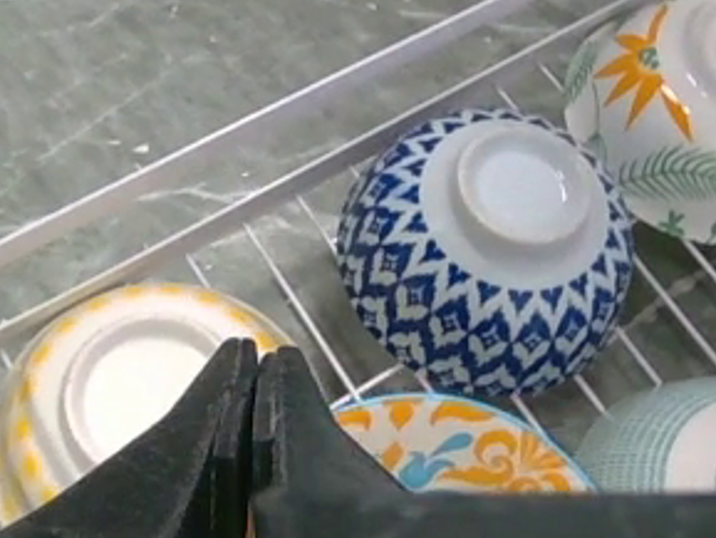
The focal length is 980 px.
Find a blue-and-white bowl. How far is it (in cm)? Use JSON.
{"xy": [486, 229], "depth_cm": 33.1}
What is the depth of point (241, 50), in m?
0.481
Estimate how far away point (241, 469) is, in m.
0.096
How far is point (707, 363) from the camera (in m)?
0.427
